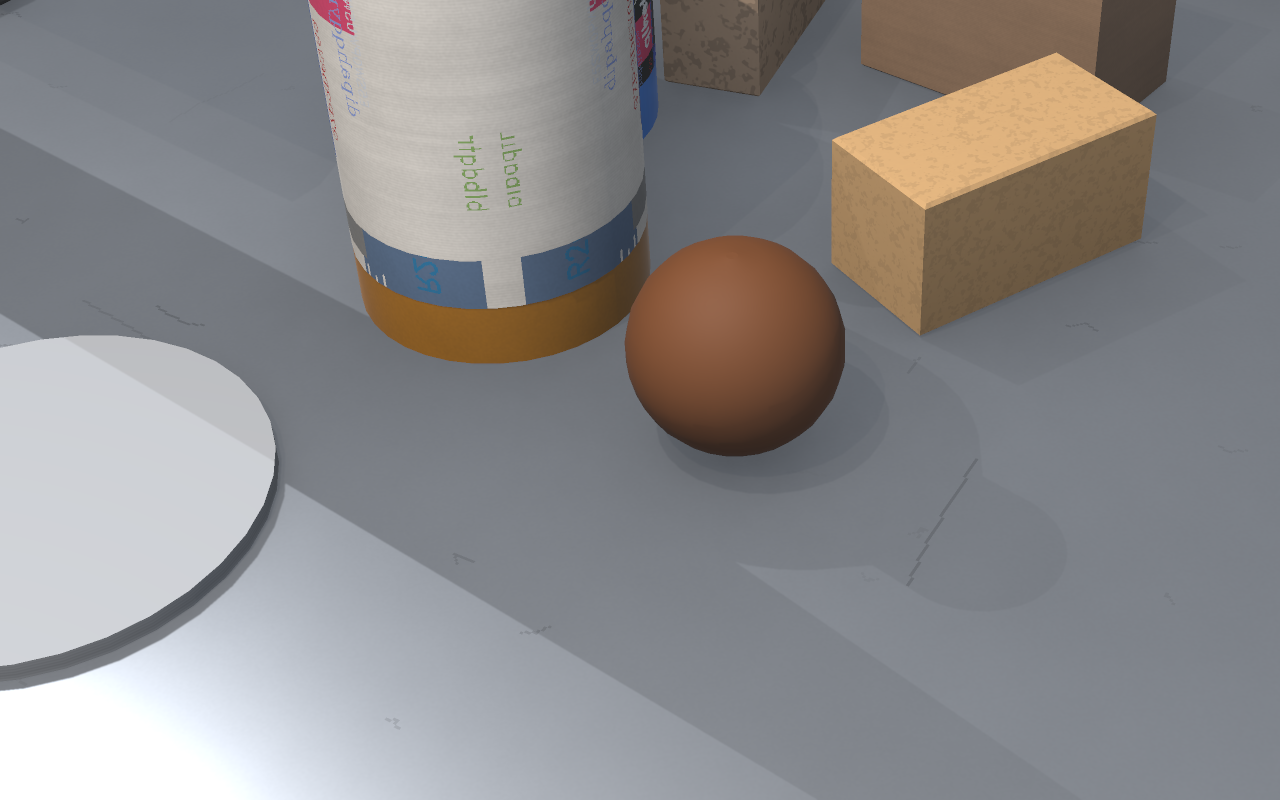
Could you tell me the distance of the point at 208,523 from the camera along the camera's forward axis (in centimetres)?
39.1

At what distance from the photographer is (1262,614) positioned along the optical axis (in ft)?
1.19

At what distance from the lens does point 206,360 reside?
431mm

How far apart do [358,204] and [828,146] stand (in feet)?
0.42

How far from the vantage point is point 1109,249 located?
0.45 m

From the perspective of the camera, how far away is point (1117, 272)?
44.4cm

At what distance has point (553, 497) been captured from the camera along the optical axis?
0.40 metres

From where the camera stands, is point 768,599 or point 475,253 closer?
point 768,599

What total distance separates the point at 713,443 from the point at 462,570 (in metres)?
0.05

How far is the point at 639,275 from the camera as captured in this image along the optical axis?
0.44 metres

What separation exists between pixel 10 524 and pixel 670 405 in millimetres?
133

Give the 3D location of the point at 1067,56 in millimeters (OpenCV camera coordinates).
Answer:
(102, -82, 473)

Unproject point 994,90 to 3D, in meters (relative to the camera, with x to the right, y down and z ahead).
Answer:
(0.079, -0.069, 0.441)

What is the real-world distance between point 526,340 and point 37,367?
0.11m

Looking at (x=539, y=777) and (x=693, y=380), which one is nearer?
(x=539, y=777)

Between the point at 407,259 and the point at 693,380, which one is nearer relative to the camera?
the point at 693,380

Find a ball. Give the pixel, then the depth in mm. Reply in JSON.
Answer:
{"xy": [735, 345], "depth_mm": 374}

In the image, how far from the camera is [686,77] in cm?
51.5
